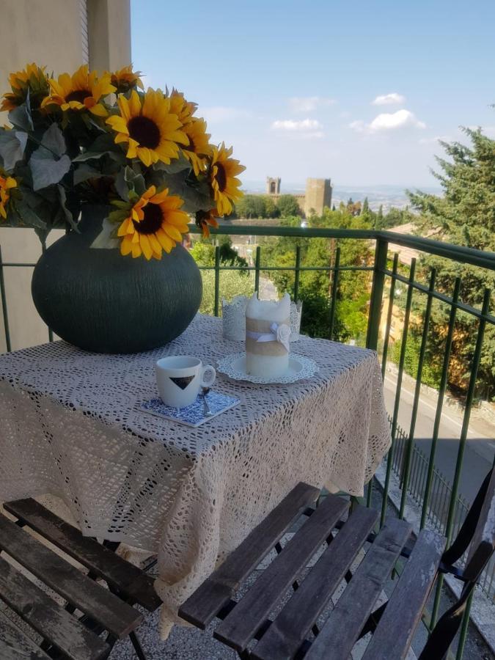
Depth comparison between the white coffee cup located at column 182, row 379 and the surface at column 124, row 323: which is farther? the surface at column 124, row 323
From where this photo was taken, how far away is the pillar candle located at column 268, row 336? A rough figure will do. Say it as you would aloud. one hundred centimetres
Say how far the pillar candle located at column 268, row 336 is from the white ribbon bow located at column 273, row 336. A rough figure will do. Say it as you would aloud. one centimetre
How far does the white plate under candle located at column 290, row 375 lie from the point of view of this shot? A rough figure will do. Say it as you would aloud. one hundred four centimetres
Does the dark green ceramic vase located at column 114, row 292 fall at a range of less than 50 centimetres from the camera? nope
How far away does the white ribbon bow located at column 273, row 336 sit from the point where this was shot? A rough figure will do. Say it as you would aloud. one hundred centimetres
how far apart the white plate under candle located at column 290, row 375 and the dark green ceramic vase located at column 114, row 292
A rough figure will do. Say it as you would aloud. thirty-five centimetres
